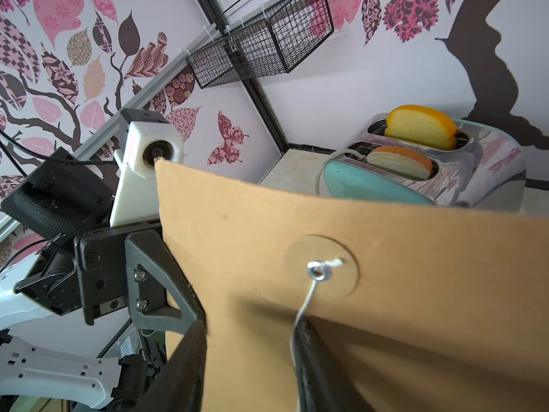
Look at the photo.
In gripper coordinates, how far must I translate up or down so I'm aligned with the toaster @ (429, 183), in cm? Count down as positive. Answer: 3.4
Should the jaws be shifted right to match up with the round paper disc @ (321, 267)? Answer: yes
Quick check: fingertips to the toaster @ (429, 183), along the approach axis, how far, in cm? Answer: 22.9
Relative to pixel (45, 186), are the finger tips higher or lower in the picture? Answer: lower
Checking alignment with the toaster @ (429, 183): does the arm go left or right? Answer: right
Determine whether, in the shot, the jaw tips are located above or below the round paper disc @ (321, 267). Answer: below
